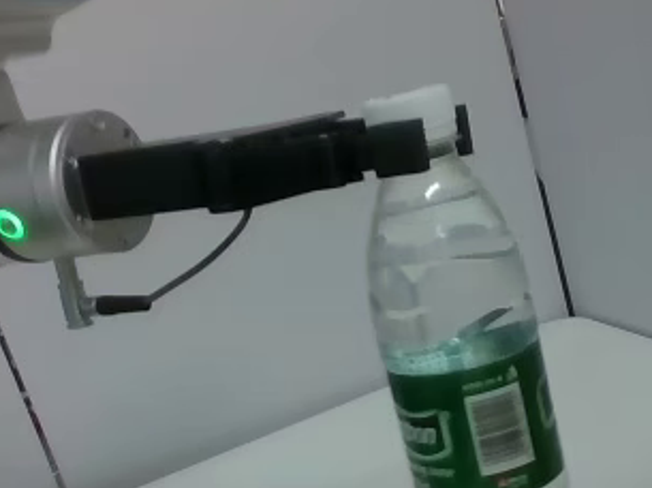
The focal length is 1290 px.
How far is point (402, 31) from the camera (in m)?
0.91
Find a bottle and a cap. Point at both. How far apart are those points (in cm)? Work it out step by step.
Bottle: pixel (452, 305), depth ≈ 46.6 cm
Cap: pixel (428, 103), depth ≈ 44.5 cm
Gap across the image ≈ 6.8 cm
Depth gap = 46.6 - 44.5 = 2.1 cm
Straight-line distance = √(gap across the image² + depth gap²) = √(6.8² + 2.1²) = 7.1 cm
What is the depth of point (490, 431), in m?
0.48
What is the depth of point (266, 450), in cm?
90.5
